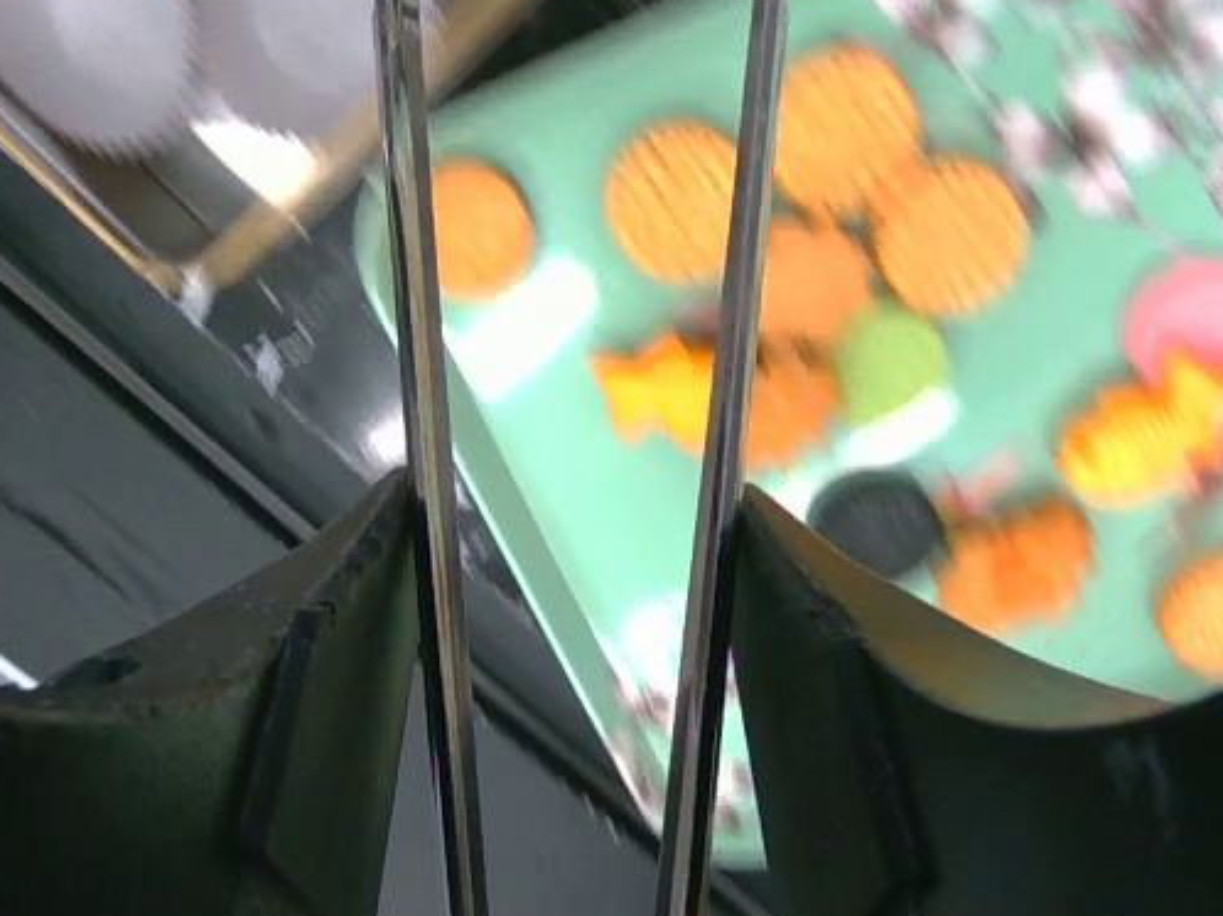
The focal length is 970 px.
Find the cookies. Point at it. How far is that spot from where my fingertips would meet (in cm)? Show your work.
Where the fingertips would meet: pixel (572, 499), depth: about 14.9 cm
Cookies: pixel (870, 119), depth: about 28.9 cm
Ahead = object depth - fingertip depth = 28.9 - 14.9 = 14.0 cm
Right of the fingertips: about 8.8 cm
Down from the fingertips: about -9.6 cm
Total distance = sqrt(ahead^2 + right^2 + down^2) = sqrt(14.0^2 + 8.8^2 + (-9.6)^2) = 19.1 cm
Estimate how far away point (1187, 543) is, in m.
0.347
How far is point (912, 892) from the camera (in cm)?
6.5
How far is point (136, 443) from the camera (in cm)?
34.8
